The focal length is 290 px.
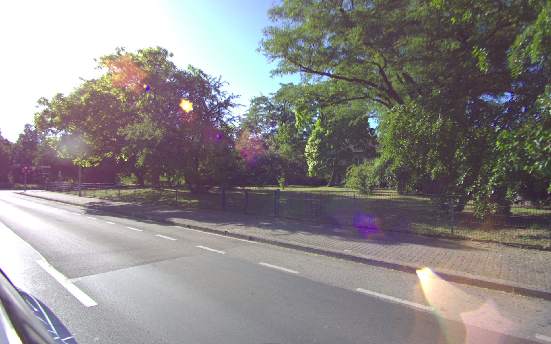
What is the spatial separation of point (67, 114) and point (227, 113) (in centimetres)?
1073

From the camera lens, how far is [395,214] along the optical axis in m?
9.22

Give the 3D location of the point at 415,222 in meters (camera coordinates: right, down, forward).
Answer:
(4.13, 1.45, 8.22)

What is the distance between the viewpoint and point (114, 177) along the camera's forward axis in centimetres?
3406

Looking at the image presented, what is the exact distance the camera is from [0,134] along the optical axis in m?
67.6

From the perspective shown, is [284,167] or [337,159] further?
[337,159]

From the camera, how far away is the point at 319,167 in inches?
1213

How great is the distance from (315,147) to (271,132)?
1378cm

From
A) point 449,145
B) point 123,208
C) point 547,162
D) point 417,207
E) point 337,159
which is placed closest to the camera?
point 547,162

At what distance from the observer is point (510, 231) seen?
22.3 ft

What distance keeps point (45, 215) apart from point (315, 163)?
23583 mm

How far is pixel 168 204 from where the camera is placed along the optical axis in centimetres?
1590

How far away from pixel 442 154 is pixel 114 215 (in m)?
13.4

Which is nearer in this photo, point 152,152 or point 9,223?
point 9,223

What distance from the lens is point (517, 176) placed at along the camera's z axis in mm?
6546

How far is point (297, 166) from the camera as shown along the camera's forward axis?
1880 centimetres

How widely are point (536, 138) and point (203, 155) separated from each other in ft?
48.5

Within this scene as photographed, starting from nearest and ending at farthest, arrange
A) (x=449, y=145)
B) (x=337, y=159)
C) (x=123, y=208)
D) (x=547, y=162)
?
(x=547, y=162), (x=449, y=145), (x=123, y=208), (x=337, y=159)

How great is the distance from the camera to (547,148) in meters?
5.24

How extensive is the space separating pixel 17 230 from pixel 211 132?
8.83m

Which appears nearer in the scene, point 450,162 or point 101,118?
point 450,162

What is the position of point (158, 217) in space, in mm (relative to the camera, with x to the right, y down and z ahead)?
(-4528, 1828, 11520)

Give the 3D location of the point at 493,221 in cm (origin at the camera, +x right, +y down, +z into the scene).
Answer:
(584, 129, 752)
